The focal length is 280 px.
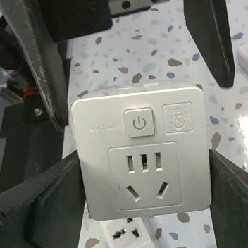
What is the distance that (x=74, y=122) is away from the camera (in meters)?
0.123

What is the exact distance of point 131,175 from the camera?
0.413ft

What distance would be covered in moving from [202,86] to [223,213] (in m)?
0.326

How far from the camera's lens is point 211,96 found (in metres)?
0.398

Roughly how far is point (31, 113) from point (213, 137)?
1.018ft

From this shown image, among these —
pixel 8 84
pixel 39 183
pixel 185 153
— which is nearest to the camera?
pixel 39 183

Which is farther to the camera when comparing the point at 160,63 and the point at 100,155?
the point at 160,63

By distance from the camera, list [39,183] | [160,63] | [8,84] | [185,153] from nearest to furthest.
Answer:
[39,183], [185,153], [160,63], [8,84]

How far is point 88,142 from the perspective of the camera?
0.408 ft

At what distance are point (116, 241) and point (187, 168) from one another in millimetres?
234

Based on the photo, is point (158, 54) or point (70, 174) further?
point (158, 54)

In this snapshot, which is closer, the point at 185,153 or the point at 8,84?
the point at 185,153

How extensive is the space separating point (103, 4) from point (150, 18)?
378 millimetres

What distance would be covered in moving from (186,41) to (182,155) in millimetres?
383

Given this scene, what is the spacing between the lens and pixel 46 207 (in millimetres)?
88

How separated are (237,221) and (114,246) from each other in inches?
10.13

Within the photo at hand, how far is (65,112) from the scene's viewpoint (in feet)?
0.449

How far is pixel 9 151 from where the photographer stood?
0.481 metres

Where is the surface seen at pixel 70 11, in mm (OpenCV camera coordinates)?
(-32, -68, 171)

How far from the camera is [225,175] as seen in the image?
0.353 ft

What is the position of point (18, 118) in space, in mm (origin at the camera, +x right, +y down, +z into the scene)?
(-186, -9, 509)

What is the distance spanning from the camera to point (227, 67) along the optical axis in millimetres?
125

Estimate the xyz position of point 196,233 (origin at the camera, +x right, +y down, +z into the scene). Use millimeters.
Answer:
(86, 130, 321)
